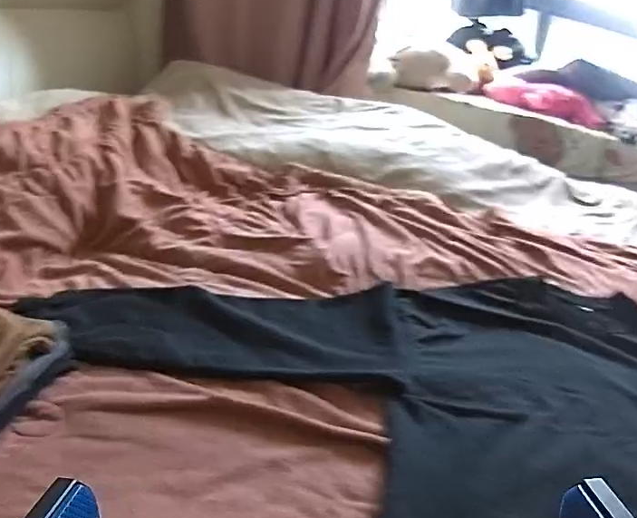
Less than 70 inches between the lens and the spot at (461, 138)?
(A) No
(B) Yes

B

Less than 49 inches between the lens and the spot at (48, 298)?
(A) Yes
(B) No

A

Less than 9 inches between the lens and the spot at (434, 463)?
(A) Yes
(B) No

B

Less than 80 inches between the lens and the spot at (125, 112)?
(A) No
(B) Yes

B

Less than 29 inches between the lens and the spot at (394, 46)?
(A) Yes
(B) No

B

Less than 20 inches between the lens and the spot at (275, 129)?
(A) No
(B) Yes

A

What is the direct line distance between the spot at (48, 298) and the spot at (366, 512)?
(A) 33.2 inches
(B) 17.9 inches

B

Looking at this photo, what's the depth of the spot at (366, 512)?
(A) 23.7 inches
(B) 15.4 inches

B

